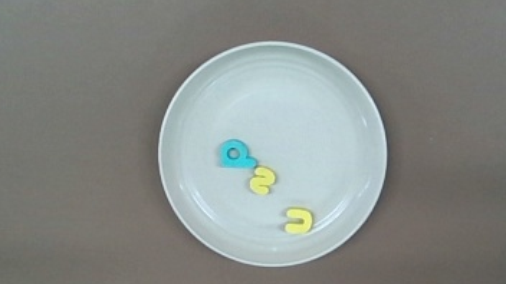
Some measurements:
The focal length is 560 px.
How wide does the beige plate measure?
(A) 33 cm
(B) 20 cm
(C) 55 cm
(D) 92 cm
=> (B)
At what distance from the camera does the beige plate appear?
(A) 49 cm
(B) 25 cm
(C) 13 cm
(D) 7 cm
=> (A)
